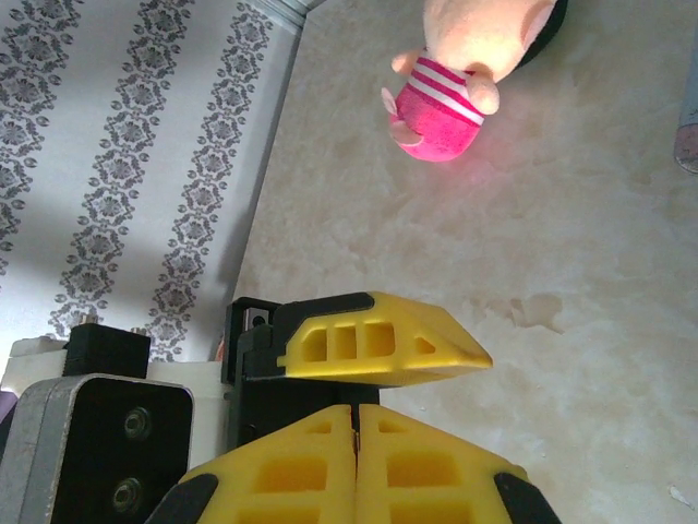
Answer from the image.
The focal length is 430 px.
Question: Which is closer to where the photo was taken from, the pink-and-peach plush toy at column 458, row 88 or the spot at pixel column 684, row 309?
A. the spot at pixel column 684, row 309 B. the pink-and-peach plush toy at column 458, row 88
Answer: A

Question: Of the spot at pixel column 450, row 42 and the spot at pixel column 3, row 268, which one is farther from the camera?
A. the spot at pixel column 450, row 42 B. the spot at pixel column 3, row 268
Answer: B

Question: Taking depth into account, what's the distance between the spot at pixel column 450, row 42 and the pink-and-peach plush toy at column 458, row 88?
A. 1.4 inches B. 2.8 inches
Answer: A

Question: What's the range from the camera to the spot at pixel column 316, row 105?
A. 51.6 inches B. 25.0 inches
Answer: B

Question: Give the 3D distance separating the spot at pixel column 515, row 272 and the spot at pixel column 622, row 498.
A. 13.5 inches B. 6.2 inches
Answer: B

Question: Give me the direct distance from the spot at pixel column 316, row 105 to the spot at pixel column 3, row 268.
A. 5.2 inches B. 10.1 inches C. 19.4 inches
Answer: C

Question: Pick the nearer of the spot at pixel column 515, row 272 and the spot at pixel column 622, row 498.
A. the spot at pixel column 622, row 498 B. the spot at pixel column 515, row 272
Answer: A

Question: Estimate how far from the lens the spot at pixel column 673, row 373 is.
A. 14.7 inches B. 9.4 inches C. 23.0 inches
Answer: B

